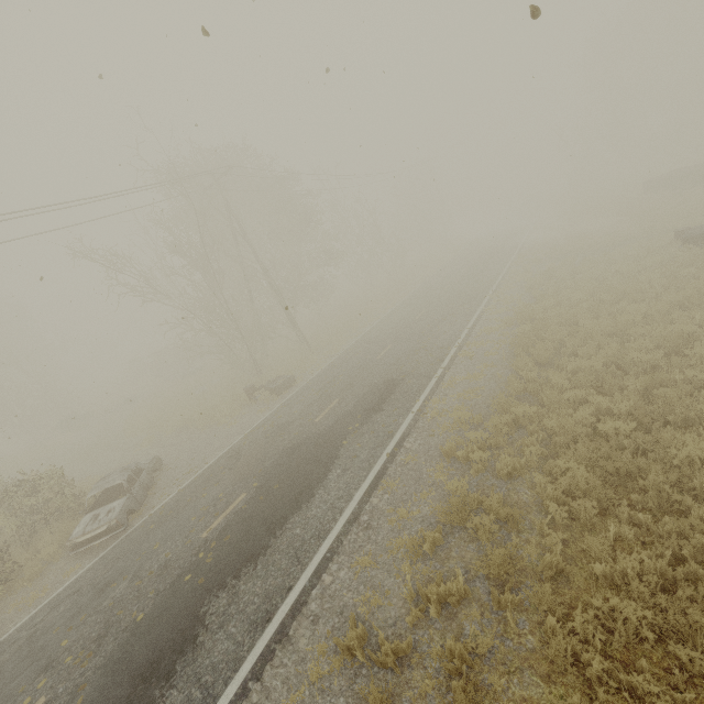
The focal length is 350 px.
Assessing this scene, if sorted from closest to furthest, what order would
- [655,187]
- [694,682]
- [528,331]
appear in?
[694,682] → [528,331] → [655,187]

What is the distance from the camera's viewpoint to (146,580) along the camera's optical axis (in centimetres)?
825

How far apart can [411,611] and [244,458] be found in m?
8.13

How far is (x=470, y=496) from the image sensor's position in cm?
674

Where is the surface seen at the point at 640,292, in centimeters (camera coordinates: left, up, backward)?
(-1070, 222, -1305)

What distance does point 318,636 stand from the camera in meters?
5.82

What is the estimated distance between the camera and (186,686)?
222 inches

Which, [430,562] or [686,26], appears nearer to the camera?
[430,562]

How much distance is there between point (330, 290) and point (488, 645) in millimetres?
30536

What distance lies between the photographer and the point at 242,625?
20.7 ft

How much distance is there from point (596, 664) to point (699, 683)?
3.39 ft

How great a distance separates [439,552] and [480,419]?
4.00 meters

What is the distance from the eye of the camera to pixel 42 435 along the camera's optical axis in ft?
99.8

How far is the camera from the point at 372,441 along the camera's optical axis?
1022cm

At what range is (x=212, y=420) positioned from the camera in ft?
61.2

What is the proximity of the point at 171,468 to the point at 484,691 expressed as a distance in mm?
13728

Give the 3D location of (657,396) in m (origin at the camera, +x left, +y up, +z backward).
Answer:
(-6.84, -1.00, -7.89)

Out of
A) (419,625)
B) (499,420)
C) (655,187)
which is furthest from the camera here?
(655,187)

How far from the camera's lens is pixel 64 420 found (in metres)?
29.2

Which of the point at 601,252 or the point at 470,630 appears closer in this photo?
the point at 470,630

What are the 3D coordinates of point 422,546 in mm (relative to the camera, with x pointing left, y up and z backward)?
(-1299, -3555, -6445)

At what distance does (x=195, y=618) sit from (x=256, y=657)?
70.7 inches

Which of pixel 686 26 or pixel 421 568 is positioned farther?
pixel 686 26
